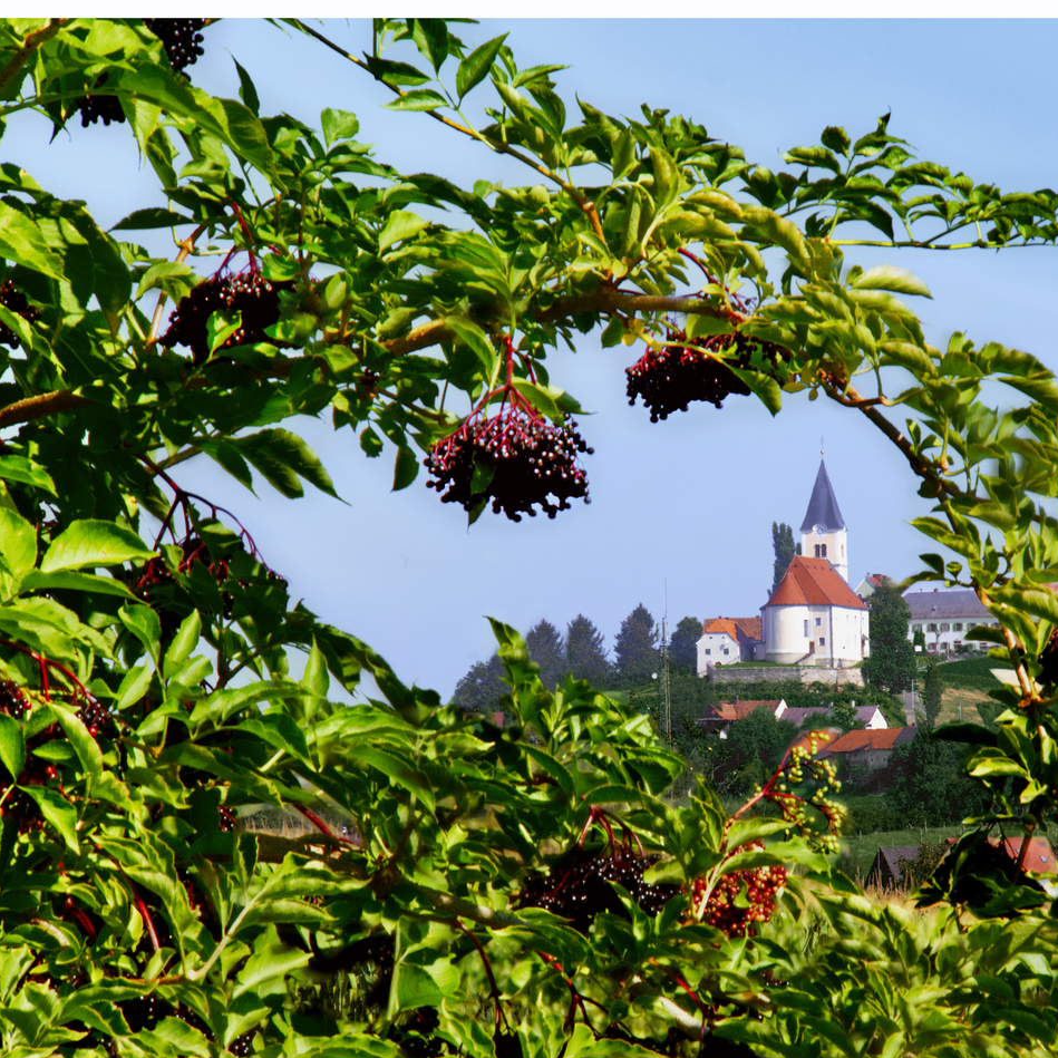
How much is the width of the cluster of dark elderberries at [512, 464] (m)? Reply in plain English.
It's about 0.15 m across.
